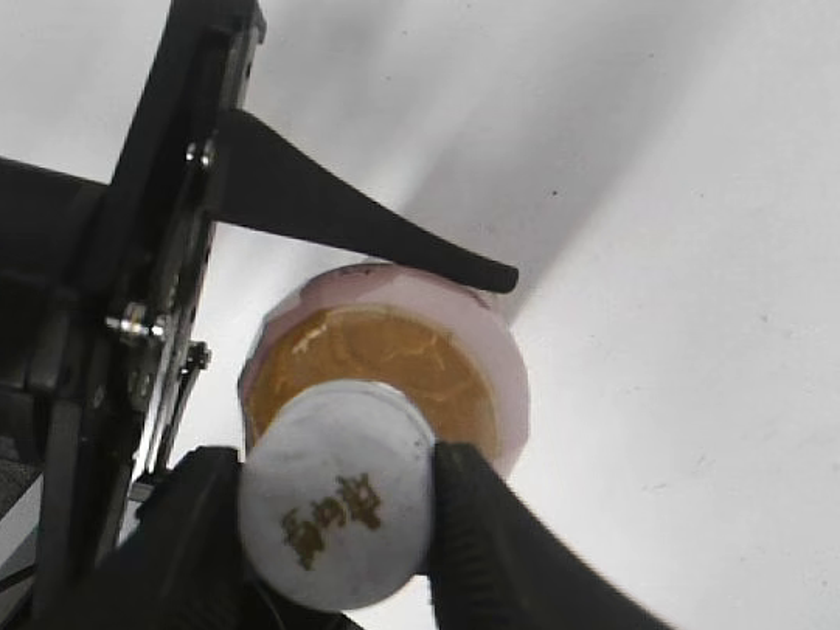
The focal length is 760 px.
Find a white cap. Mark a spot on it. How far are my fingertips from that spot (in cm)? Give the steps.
Where the fingertips would meet: at (339, 504), depth ≈ 12.1 cm
White cap: at (339, 497), depth ≈ 10.7 cm
Ahead = object depth − fingertip depth = 10.7 − 12.1 = -1.4 cm
Right of the fingertips ≈ 0.0 cm
Down from the fingertips ≈ -0.4 cm
Total distance = √(ahead² + right² + down²) = √((-1.4)² + 0.0² + (-0.4)²) = 1.5 cm
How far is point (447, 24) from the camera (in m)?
0.302
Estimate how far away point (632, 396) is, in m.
0.311
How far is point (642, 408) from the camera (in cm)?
31.2
